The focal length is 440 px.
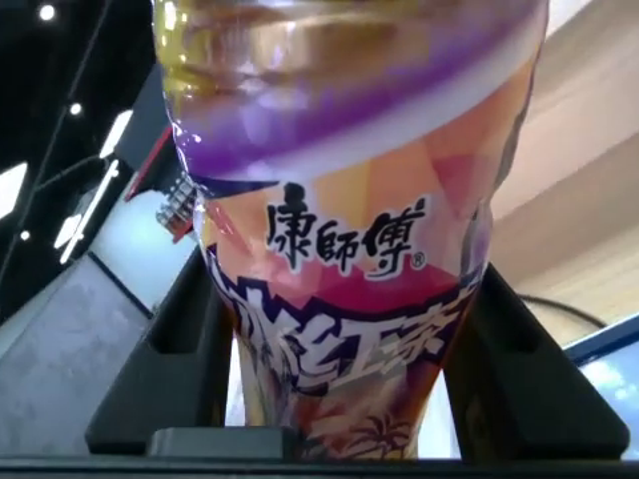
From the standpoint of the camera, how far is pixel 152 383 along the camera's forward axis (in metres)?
0.073

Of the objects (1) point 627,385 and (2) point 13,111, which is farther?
(2) point 13,111

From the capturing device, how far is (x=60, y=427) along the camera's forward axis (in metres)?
0.814

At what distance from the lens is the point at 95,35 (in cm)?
307.8

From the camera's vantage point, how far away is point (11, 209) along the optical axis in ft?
11.426

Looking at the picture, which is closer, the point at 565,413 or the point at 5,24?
the point at 565,413

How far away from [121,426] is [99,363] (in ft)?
2.579

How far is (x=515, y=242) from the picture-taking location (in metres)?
0.493

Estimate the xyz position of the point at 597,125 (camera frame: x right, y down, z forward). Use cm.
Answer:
(28.7, -11.8, 46.3)

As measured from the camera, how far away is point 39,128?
10.524 ft

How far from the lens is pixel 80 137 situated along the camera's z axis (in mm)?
3639

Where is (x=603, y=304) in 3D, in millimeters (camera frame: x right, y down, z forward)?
(220, 50, 349)

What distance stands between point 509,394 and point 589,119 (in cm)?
48.3

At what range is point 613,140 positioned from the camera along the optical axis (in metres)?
0.467

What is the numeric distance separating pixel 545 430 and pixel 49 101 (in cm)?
382.3

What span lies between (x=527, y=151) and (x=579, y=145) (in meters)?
0.050

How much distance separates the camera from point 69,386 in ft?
2.551

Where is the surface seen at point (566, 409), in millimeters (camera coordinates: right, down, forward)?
(40, 27, 72)

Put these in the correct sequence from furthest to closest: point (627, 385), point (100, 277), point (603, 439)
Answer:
point (100, 277)
point (627, 385)
point (603, 439)

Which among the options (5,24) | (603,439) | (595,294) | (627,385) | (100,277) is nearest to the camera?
(603,439)

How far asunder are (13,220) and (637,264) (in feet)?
14.174

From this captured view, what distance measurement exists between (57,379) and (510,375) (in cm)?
90.1

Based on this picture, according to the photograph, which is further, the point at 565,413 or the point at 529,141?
the point at 529,141
